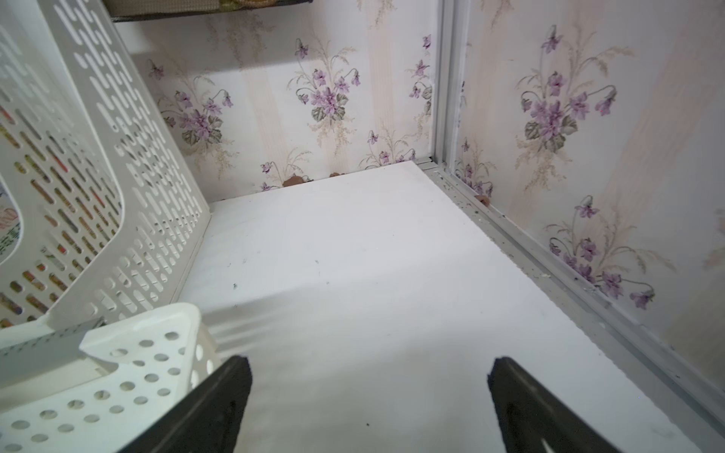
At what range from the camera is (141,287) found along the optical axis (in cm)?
22.6

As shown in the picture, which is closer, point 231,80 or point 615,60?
point 615,60

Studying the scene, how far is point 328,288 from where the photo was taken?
0.263m

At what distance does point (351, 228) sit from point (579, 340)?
0.817 ft

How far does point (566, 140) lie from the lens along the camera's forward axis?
311 millimetres

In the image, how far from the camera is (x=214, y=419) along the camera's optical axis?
0.075m

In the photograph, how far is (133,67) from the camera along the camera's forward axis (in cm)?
28.7

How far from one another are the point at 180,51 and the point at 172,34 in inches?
0.78

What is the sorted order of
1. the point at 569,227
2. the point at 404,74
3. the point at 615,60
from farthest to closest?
1. the point at 404,74
2. the point at 569,227
3. the point at 615,60

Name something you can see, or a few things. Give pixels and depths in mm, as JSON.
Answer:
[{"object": "white file organiser", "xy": [129, 157], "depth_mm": 251}, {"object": "white perforated basket", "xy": [118, 373], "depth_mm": 166}]

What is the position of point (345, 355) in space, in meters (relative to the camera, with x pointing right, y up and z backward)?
(-0.016, -0.099, -0.207)

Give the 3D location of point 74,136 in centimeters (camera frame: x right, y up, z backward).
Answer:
(-32.9, 9.4, -28.7)

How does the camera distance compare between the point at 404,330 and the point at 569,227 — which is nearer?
the point at 404,330

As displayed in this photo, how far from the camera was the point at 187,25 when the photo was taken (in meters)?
0.364

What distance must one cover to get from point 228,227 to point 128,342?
0.235 meters

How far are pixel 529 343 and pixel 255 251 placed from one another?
30.3cm

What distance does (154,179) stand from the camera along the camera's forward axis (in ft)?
0.920

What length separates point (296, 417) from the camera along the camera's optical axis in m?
0.175
